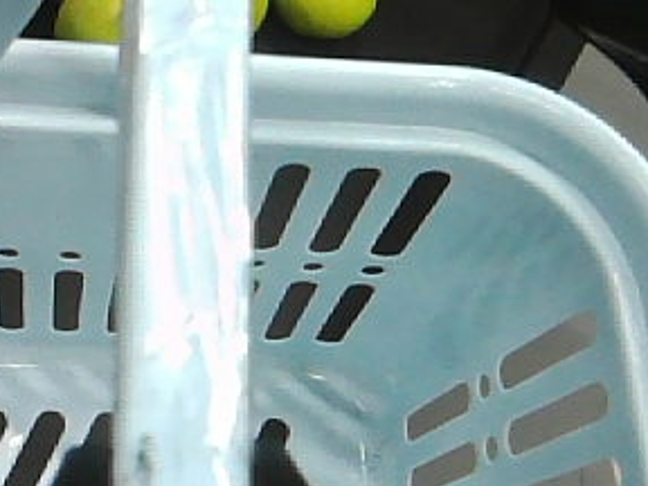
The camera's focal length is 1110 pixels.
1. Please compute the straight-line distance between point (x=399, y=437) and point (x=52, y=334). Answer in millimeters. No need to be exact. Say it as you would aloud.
one hundred nine millimetres
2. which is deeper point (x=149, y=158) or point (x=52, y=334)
point (x=52, y=334)
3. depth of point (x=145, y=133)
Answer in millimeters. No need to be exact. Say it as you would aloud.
one hundred fourteen millimetres
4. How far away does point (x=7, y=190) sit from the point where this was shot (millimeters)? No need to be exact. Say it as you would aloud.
two hundred fifty-three millimetres
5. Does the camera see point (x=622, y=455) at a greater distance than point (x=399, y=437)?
no
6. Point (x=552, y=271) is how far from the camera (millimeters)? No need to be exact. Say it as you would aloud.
two hundred fifty-nine millimetres
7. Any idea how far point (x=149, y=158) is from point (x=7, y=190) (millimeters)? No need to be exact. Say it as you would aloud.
one hundred fifty-one millimetres
